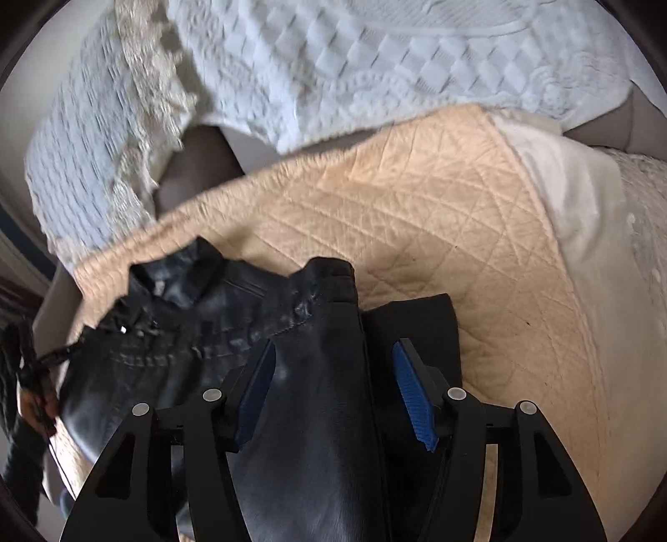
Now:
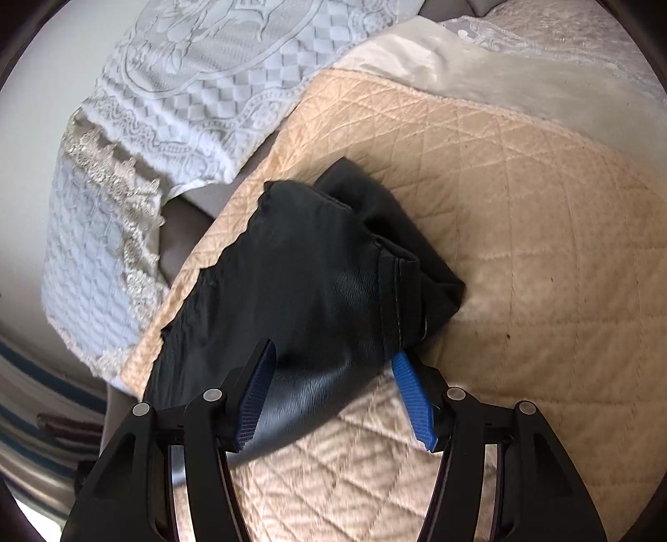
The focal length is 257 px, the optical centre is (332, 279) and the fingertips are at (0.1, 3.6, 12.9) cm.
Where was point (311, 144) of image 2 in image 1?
[405, 185]
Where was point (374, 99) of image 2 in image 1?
[514, 213]
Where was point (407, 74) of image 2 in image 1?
[561, 214]
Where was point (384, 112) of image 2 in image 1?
[513, 241]
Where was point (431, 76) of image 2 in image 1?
[578, 239]
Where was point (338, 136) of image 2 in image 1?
[448, 219]
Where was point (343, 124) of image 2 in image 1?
[463, 210]
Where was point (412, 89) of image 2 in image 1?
[554, 240]
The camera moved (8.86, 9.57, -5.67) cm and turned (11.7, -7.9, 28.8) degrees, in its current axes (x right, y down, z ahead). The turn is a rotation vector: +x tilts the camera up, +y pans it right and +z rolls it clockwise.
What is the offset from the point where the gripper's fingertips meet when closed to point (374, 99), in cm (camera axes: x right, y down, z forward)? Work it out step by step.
Match in image 1: (514, 213)
Lens distortion: too large to triangulate
Depth: about 21.8 cm
Right of the camera: about 4.3 cm
Down from the camera: about -18.8 cm
From the fingertips = (right, down, depth) - fingertips = (4.3, -18.8, 21.8) - (0.1, 3.6, 12.9) = (4.2, -22.4, 8.9) cm
Between the fingers? no
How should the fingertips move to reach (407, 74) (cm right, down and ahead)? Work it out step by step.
Match in image 1: (561, 214)
Lens distortion: too large to triangulate
Depth: about 19.4 cm
Right of the camera: about 7.7 cm
Down from the camera: about -21.1 cm
From the fingertips = (right, down, depth) - fingertips = (7.7, -21.1, 19.4) - (0.1, 3.6, 12.9) = (7.6, -24.7, 6.5) cm
Between the fingers? no
